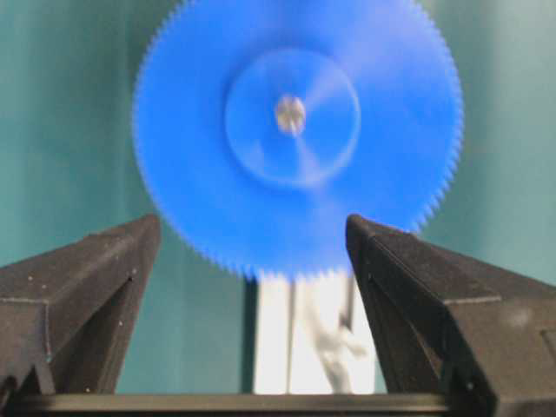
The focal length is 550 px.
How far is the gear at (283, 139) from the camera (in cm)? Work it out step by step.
Physical size ≈ 15.2 cm
Opposite edges: (135, 139), (460, 139)
Size in the image = 460 - 135 = 325 px
Distance from the camera = focal length × physical size / size in the image = 550 × 15.2 / 325 = 25.7 cm
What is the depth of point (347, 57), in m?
0.248
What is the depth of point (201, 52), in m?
0.256
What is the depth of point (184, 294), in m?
0.311
